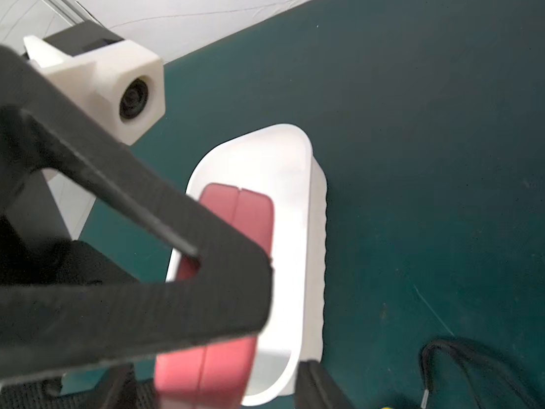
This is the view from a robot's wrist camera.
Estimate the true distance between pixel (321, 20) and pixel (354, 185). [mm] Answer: 283 mm
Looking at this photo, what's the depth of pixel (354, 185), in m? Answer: 0.366 m
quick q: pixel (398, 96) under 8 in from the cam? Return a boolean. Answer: false
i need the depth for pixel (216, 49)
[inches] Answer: 25.7 in
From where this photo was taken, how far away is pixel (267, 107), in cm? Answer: 49.3 cm
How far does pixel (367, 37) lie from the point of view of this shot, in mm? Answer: 450 mm
